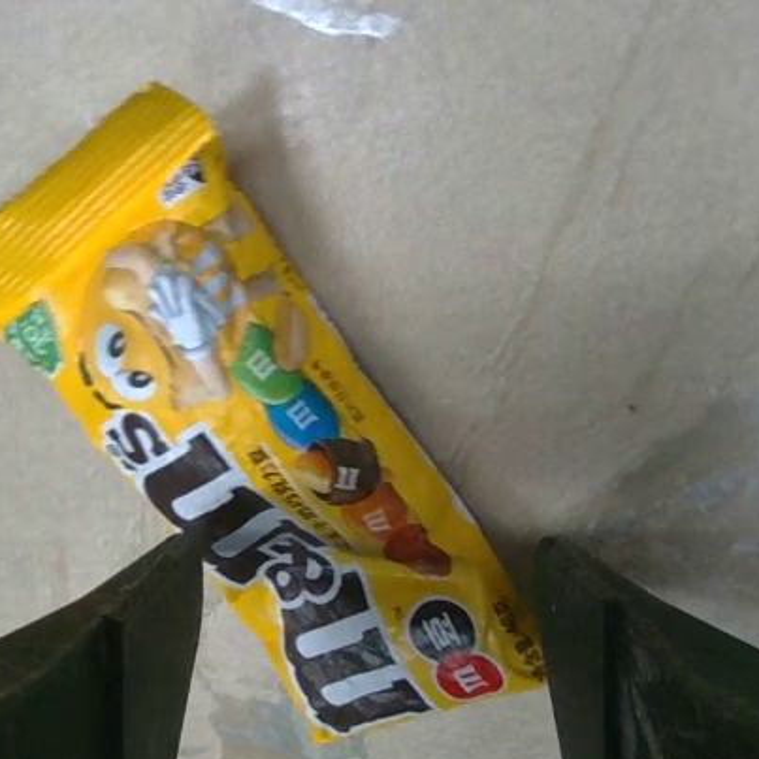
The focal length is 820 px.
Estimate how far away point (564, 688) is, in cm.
12.7
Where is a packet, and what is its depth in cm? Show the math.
Position in the image: (125, 274)
Edge pixels: (46, 174), (488, 695)
Span in the image = √((488 - 46)² + (695 - 174)²) = 683 px
Physical span ≈ 11.9 cm
Depth = focal length × physical span / span in the image = 820 × 11.9 / 683 = 14.3 cm
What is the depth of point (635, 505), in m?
0.143
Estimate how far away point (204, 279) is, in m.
0.130
